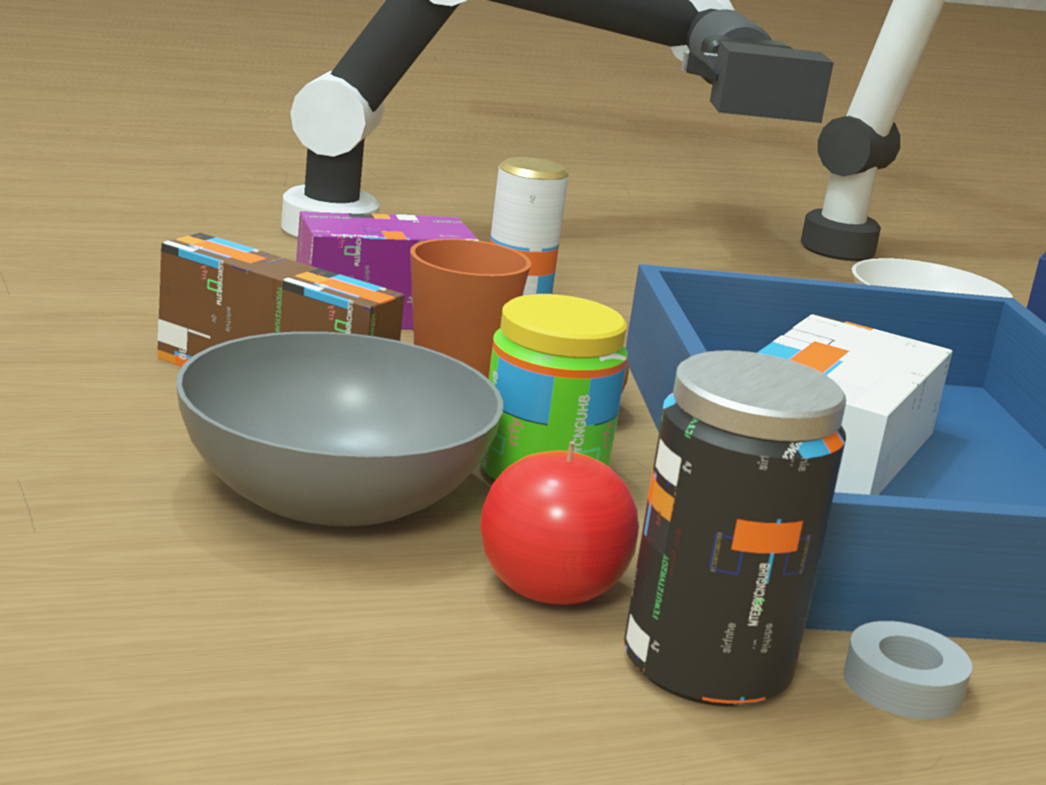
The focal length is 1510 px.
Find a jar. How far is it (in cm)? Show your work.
Position in the image: (556, 378)
Opposite edges: (494, 384), (620, 397)
Apparent size = sqrt((620 - 494)^2 + (397 - 384)^2) = 127 px
Actual size: about 7.5 cm
Depth = focal length * actual size / apparent size = 1510 * 7.5 / 127 = 89.2 cm
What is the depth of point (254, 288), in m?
0.98
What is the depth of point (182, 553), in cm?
79.4
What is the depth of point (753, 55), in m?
1.24
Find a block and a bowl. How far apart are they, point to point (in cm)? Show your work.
Block: pixel (771, 82), depth: about 125.2 cm
Bowl: pixel (338, 416), depth: about 93.6 cm
Gap in the image plane: about 42.1 cm
Depth gap = 125.2 - 93.6 = 31.6 cm
Straight-line distance = sqrt(gap in the image plane^2 + depth gap^2) = sqrt(42.1^2 + 31.6^2) = 52.6 cm
